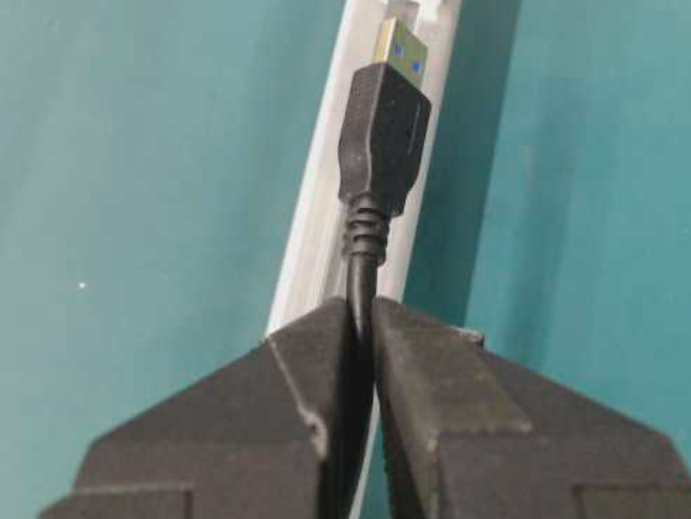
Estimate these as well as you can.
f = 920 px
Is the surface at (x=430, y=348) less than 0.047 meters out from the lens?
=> No
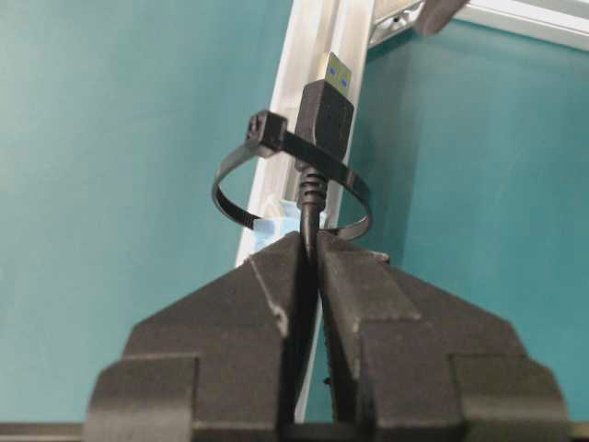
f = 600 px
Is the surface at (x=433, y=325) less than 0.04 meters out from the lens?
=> No
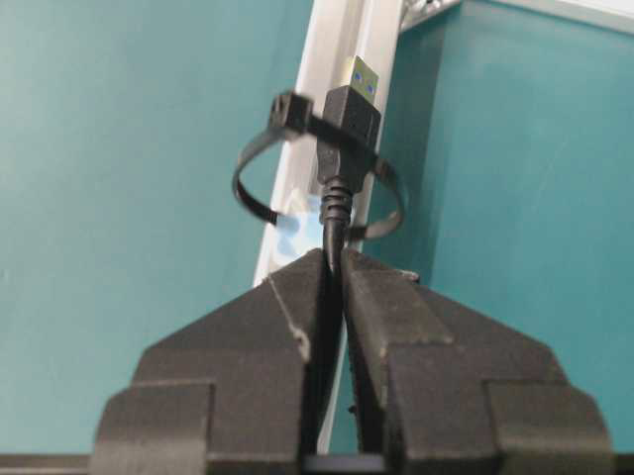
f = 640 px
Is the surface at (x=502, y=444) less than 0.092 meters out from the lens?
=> Yes
